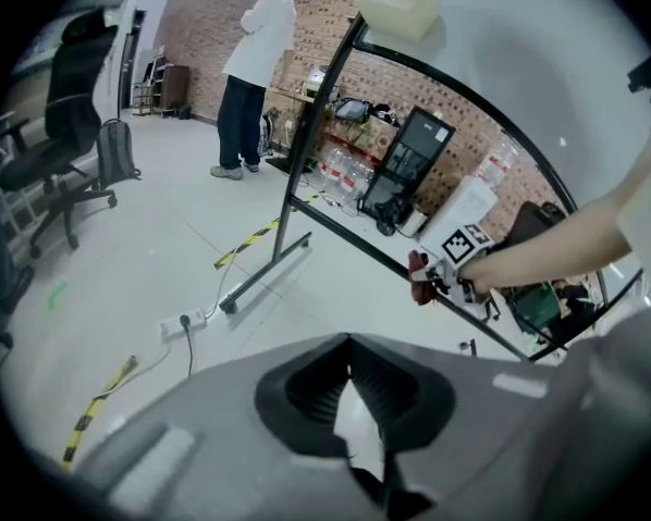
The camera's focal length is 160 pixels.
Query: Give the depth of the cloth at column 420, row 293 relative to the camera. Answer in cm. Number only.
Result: 37.6
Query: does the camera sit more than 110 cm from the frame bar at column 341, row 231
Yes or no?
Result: No.
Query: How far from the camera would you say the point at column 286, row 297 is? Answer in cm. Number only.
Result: 67.4
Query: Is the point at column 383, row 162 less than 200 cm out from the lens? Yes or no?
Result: Yes.
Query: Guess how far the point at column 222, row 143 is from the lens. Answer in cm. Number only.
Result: 91.7
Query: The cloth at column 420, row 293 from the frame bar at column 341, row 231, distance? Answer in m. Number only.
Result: 0.267
